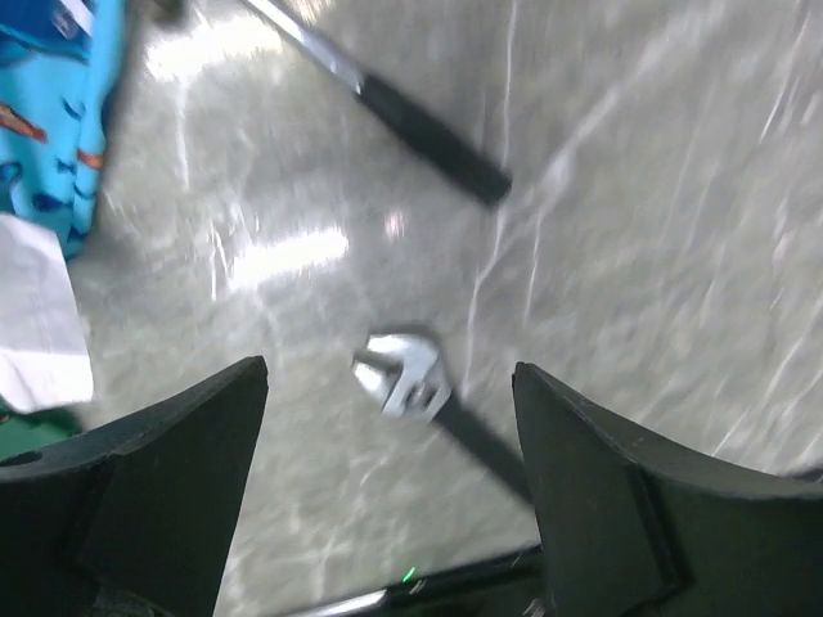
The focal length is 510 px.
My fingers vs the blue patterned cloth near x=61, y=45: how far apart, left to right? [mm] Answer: 124 mm to the left
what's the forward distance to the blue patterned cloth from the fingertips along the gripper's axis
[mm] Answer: 110 mm
